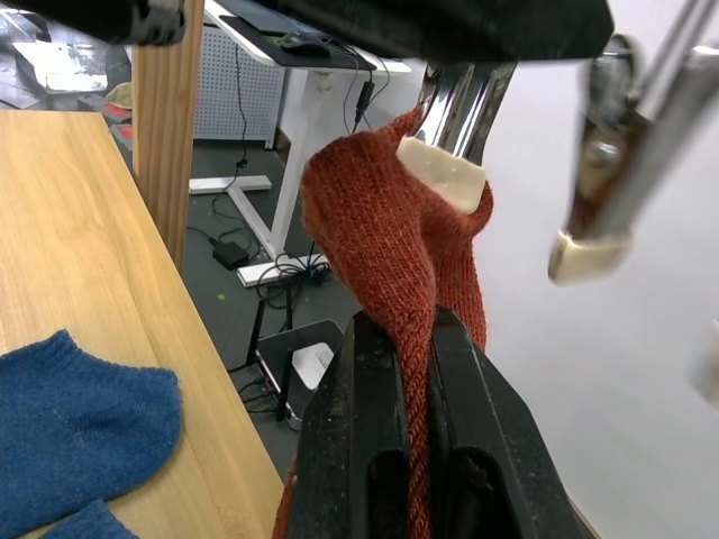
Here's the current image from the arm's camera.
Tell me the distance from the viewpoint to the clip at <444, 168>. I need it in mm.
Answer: 96 mm
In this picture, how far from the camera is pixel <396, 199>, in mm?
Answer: 78 mm
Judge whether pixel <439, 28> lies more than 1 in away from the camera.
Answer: Yes
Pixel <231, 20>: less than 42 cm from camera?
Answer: No
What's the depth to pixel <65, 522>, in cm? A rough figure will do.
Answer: 19 cm
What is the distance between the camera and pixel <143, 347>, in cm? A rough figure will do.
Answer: 27 cm
